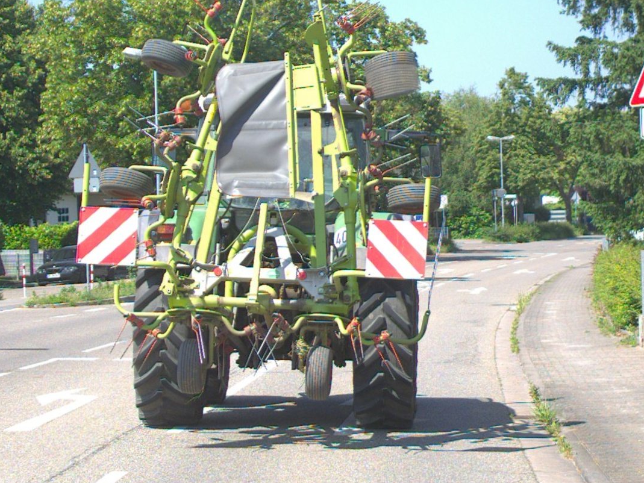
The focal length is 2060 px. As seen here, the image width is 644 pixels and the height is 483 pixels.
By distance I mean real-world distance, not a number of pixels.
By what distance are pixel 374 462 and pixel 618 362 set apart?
11.3 meters

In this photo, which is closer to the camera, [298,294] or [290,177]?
[290,177]

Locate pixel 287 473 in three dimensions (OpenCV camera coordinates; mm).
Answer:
(-239, 1567, 14032)

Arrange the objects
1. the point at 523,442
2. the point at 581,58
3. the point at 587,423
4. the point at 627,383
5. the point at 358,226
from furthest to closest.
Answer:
the point at 581,58 > the point at 627,383 > the point at 587,423 > the point at 523,442 > the point at 358,226

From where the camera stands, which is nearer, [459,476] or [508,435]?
[459,476]

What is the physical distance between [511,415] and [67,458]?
5326 millimetres

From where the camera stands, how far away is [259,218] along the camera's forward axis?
55.2 feet

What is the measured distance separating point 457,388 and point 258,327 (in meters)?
5.43

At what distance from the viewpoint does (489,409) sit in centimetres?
1944

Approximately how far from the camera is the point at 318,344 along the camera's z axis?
587 inches

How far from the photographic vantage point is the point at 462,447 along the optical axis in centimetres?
1582

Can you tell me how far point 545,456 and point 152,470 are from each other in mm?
3036

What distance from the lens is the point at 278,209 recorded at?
15034 millimetres

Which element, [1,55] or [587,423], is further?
[1,55]

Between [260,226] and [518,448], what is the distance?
2.87 meters

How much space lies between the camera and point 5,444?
52.3 ft

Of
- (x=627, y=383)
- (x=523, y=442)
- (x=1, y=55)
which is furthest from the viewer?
(x=1, y=55)

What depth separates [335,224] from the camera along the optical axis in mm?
15074

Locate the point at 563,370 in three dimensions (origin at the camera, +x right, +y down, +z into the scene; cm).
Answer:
(288, 152, 2458)

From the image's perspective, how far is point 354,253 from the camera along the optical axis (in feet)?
53.6

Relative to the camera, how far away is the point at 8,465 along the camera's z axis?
14.5m

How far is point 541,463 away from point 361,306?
5.55ft

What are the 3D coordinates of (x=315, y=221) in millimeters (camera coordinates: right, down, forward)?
(-54, -161, 16731)
